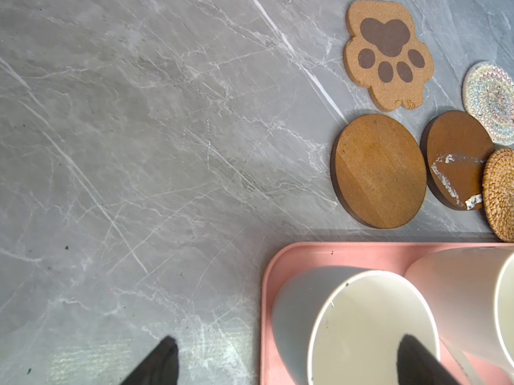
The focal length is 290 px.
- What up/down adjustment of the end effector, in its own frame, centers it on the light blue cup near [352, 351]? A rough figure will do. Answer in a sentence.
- The gripper's vertical error to the light blue cup near [352, 351], expressed in its own frame, is 11 cm down.
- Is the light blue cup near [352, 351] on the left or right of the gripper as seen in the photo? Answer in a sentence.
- To center on the light blue cup near [352, 351], the arm must translate right.
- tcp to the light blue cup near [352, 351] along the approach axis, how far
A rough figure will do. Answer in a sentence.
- The fingertips would come level with the light blue cup near [352, 351] after a forward move of 8 cm.
